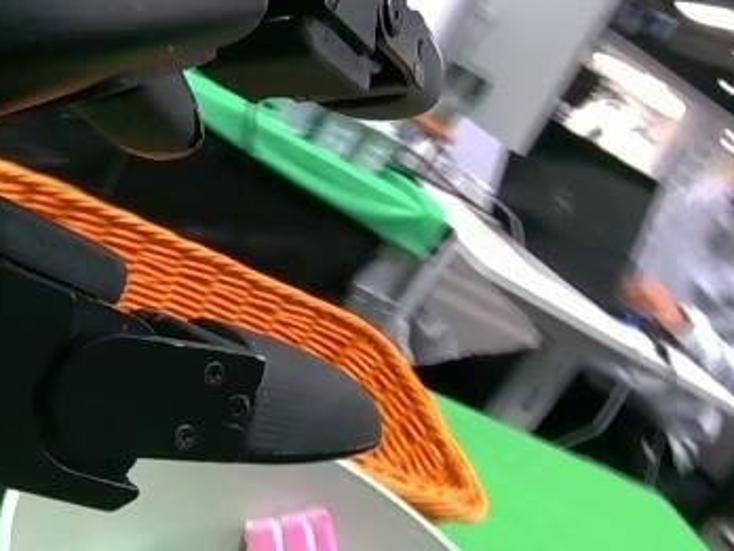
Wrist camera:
Give the depth of point (640, 330) relative to the camera.
a: 20 centimetres
b: 143 centimetres
c: 74 centimetres
d: 38 centimetres
b: 143 centimetres
Of point (330, 119) and point (572, 336), is the latter farther from the camera?
a: No
b: Yes
b: Yes
Based on this photo, what's the distance between point (543, 435) and point (222, 207)?
a: 44 centimetres
b: 66 centimetres
b: 66 centimetres
